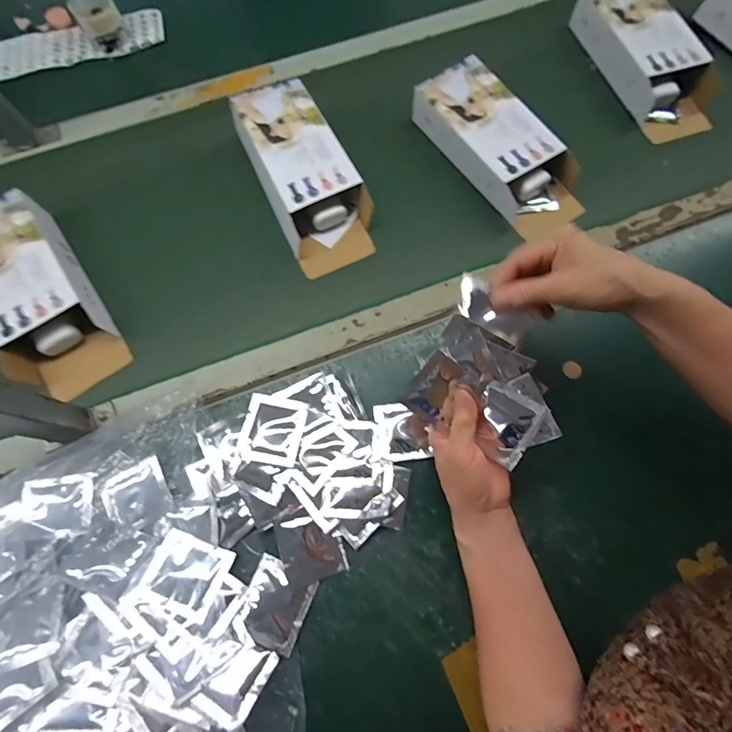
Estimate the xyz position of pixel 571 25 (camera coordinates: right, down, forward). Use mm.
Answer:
(319, -529, 623)

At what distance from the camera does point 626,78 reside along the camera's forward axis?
0.568 metres

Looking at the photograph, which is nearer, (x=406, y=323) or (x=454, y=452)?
(x=454, y=452)

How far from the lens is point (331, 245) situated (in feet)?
1.713

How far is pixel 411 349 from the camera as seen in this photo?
18.63 inches

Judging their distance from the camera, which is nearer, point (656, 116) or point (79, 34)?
point (656, 116)

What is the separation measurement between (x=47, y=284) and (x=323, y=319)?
1.218 ft

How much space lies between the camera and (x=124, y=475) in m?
0.431

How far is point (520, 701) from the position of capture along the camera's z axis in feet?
1.075

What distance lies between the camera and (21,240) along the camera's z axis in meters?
0.474

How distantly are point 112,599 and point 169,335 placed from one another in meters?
0.364

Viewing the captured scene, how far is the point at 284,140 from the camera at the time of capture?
50.4cm

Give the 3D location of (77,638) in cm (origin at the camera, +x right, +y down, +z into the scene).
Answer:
(-25.1, 23.8, 35.0)

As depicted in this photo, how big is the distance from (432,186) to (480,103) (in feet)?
0.368

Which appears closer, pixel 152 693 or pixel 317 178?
pixel 152 693

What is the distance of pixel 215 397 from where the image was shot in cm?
45.8

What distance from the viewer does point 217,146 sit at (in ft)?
1.989

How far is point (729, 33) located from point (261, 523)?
97.2cm

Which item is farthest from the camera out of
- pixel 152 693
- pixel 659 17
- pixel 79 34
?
pixel 79 34

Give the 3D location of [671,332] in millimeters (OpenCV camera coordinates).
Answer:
(263, -29, 345)

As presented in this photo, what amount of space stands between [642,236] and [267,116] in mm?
506

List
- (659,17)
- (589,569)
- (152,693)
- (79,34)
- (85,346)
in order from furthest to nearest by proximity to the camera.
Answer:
(79,34)
(659,17)
(85,346)
(589,569)
(152,693)

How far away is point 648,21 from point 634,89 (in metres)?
0.103
